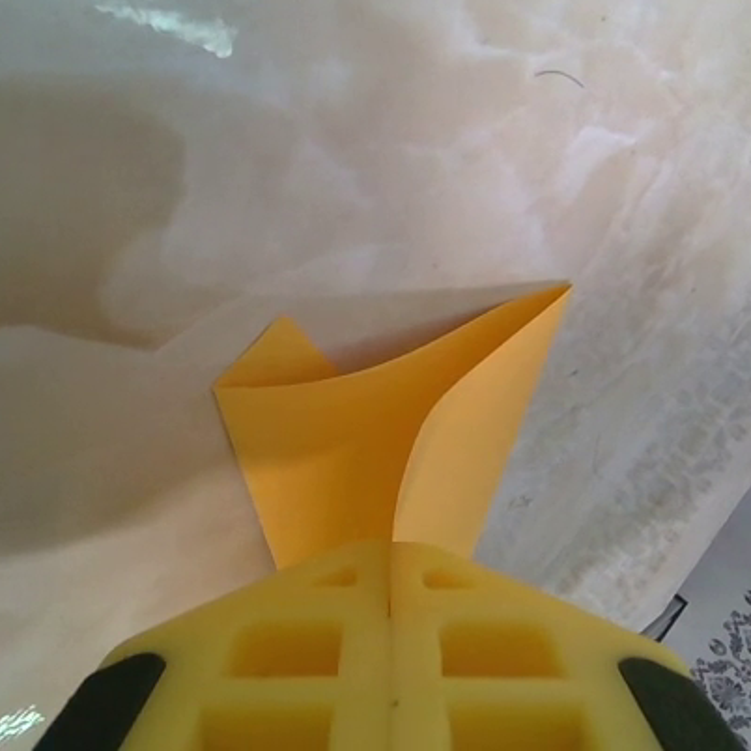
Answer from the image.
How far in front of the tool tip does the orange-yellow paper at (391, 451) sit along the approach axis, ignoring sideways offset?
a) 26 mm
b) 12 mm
a)
